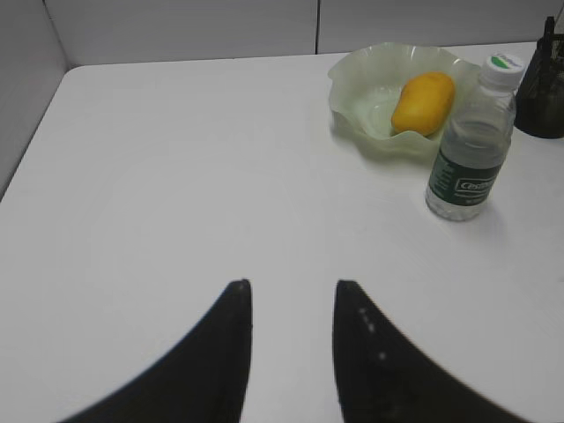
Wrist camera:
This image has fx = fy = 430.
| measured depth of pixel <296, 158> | 53.1 centimeters |
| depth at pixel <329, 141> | 55.3 centimeters |
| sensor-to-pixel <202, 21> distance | 65.4 centimeters |
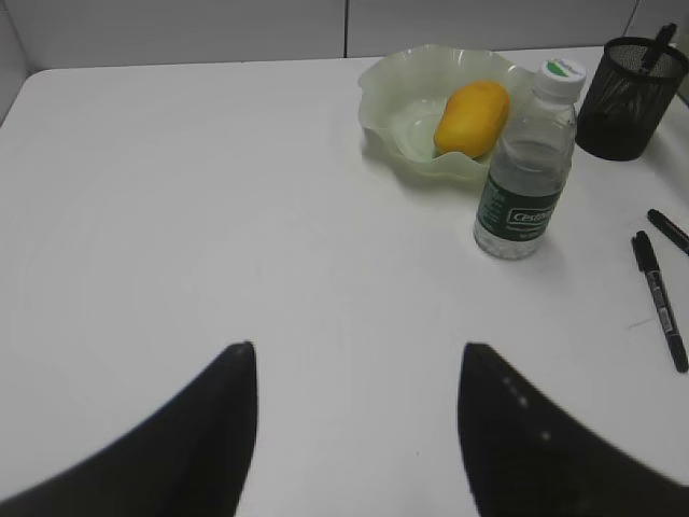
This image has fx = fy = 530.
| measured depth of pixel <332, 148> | 57.3 centimeters |
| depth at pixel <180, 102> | 62.1 centimeters |
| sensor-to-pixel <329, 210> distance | 50.6 centimeters |
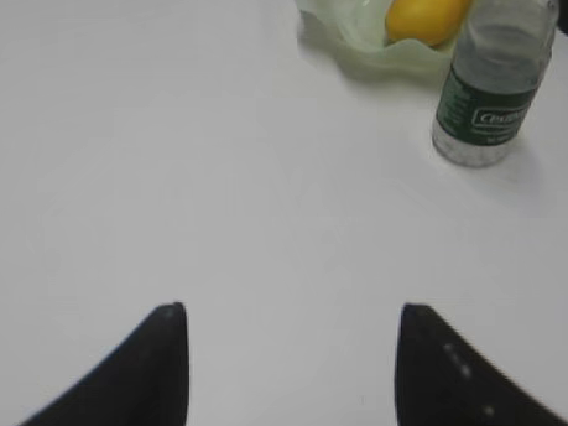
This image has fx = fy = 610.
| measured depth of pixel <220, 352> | 36.6 centimeters |
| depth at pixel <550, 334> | 38.0 centimeters |
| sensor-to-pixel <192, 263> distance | 40.0 centimeters |
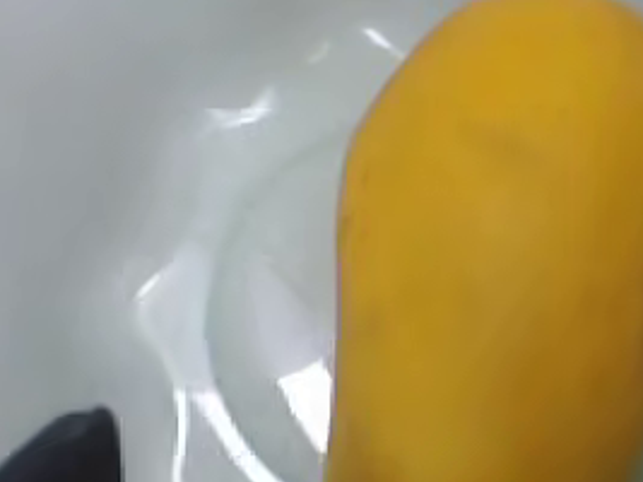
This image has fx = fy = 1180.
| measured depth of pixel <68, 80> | 24.3 centimeters |
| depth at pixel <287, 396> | 25.1 centimeters |
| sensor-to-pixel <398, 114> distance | 21.2 centimeters |
